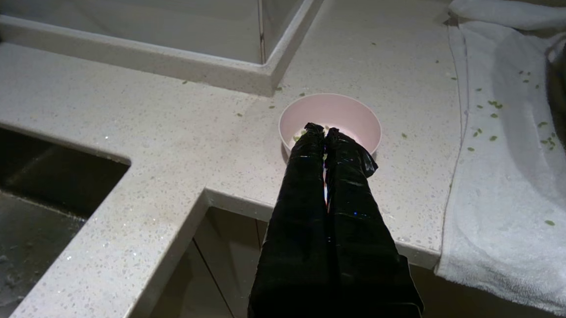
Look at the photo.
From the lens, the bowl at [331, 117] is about 42.4 cm away.
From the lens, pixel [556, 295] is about 29.2 cm away.
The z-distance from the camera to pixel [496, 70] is 50.9 cm.
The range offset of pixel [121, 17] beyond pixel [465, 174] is 8.4 cm.
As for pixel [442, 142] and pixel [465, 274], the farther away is pixel [442, 142].
